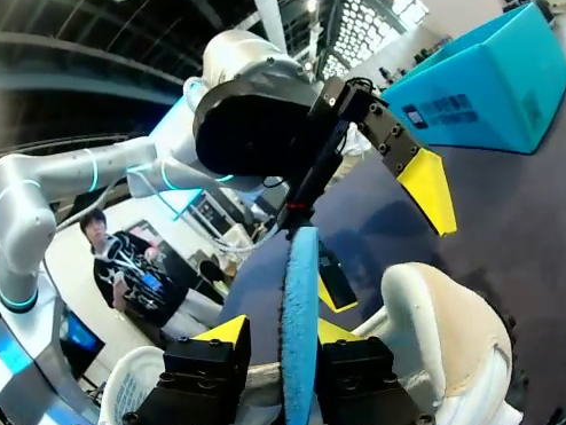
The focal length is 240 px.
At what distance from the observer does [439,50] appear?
432mm

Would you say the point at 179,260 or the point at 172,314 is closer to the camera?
the point at 172,314

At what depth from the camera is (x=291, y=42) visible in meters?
6.214

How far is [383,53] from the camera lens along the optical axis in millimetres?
5323

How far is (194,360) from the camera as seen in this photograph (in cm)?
6.8

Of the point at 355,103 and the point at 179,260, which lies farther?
the point at 179,260

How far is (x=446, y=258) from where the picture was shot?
7.81 inches

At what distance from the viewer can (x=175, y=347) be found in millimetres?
73

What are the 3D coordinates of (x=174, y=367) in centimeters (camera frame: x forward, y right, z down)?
(6.7, -3.9, 5.5)

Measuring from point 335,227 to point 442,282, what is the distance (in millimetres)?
436

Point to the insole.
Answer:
(300, 258)

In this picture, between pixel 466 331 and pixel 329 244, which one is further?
pixel 329 244

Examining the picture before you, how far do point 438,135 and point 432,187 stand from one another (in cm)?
37.8

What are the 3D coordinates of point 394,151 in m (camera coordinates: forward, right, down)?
(0.107, 0.055, -0.031)

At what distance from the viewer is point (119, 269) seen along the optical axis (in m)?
1.315

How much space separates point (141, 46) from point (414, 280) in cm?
542.7

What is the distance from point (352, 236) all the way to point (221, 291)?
2.984 metres

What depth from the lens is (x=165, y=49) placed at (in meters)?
3.900
